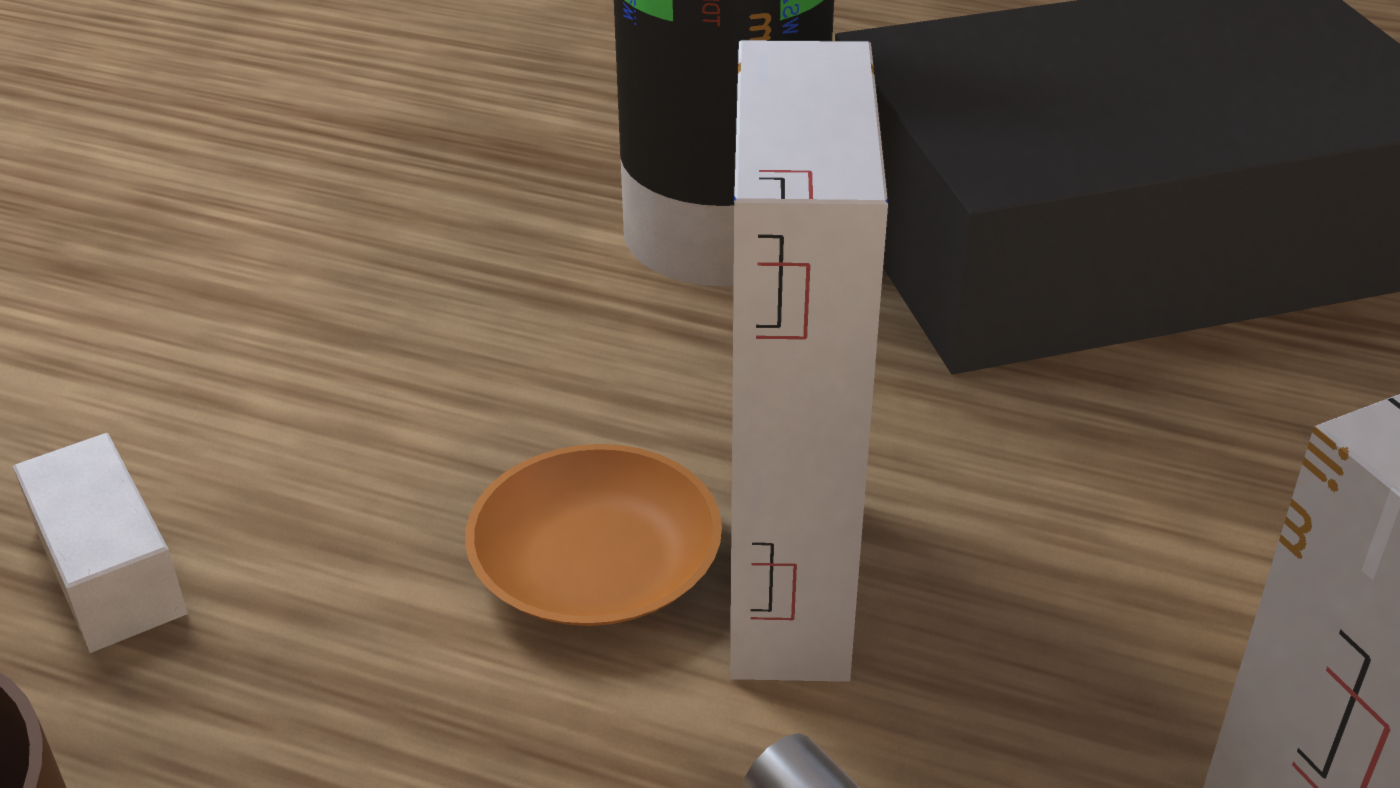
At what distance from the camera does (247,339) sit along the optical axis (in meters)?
0.657

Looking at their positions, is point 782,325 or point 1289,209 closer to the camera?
point 782,325

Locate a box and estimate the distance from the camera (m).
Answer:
(802, 351), 0.432 m

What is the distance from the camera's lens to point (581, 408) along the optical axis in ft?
2.041

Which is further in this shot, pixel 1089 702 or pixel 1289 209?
pixel 1289 209

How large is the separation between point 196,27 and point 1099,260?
513 millimetres

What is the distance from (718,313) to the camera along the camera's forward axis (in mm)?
669

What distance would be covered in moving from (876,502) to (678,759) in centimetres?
13.3

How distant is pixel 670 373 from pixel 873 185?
24.2cm

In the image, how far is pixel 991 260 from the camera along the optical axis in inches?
23.81

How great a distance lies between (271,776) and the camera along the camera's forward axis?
0.489 m

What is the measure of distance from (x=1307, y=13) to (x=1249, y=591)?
11.65 inches

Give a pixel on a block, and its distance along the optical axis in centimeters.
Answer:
(101, 541), 52.2 centimeters

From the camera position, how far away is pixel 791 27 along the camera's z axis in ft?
2.025

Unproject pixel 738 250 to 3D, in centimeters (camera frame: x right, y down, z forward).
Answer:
(1.0, -3.6, 41.2)

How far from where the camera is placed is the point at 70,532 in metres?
0.525

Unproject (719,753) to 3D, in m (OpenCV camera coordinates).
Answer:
(0.006, 0.110, 0.494)

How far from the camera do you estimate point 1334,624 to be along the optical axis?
13.73 inches

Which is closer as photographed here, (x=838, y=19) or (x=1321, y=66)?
(x=1321, y=66)
